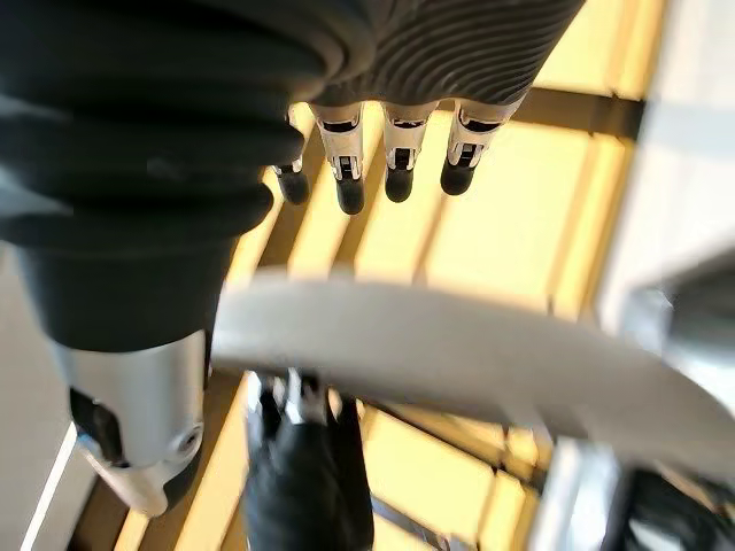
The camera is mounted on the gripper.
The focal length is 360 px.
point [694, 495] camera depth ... 0.22 m
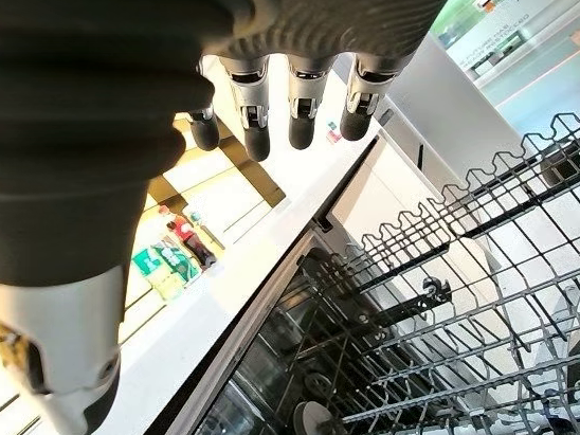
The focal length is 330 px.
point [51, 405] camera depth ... 0.06 m
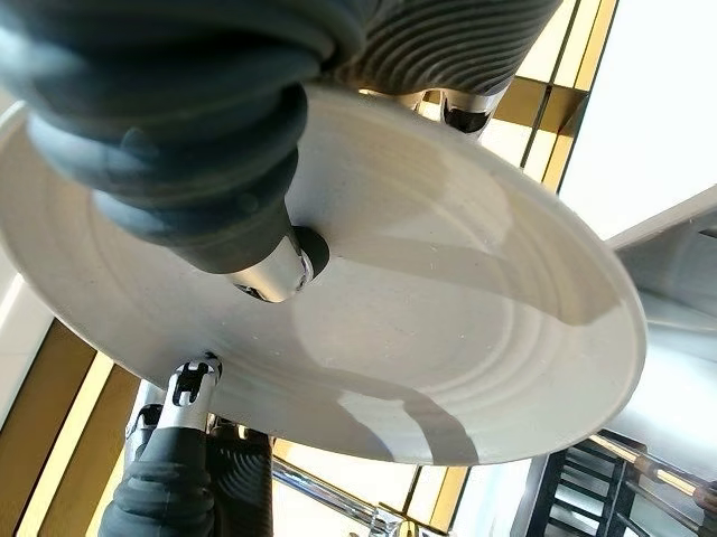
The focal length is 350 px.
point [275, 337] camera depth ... 0.17 m
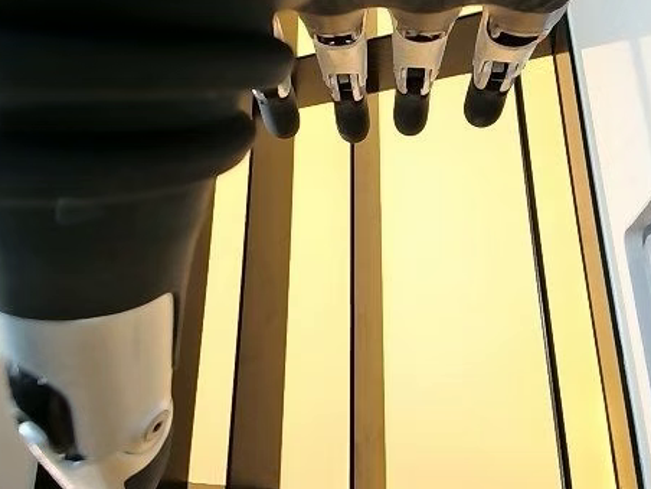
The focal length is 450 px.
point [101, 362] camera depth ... 0.06 m
